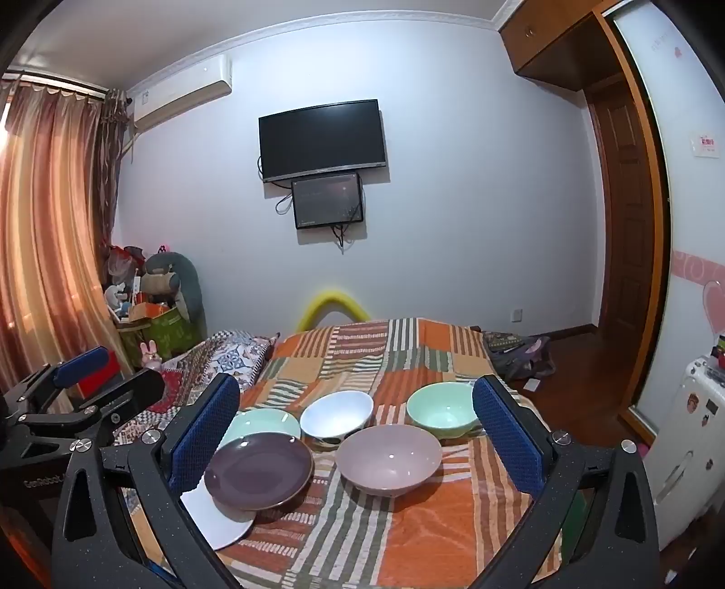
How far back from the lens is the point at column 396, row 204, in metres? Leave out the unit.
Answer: 1.6
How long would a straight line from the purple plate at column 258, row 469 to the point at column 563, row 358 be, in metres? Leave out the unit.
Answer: 2.0
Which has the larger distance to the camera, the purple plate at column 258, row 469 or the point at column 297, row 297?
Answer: point at column 297, row 297
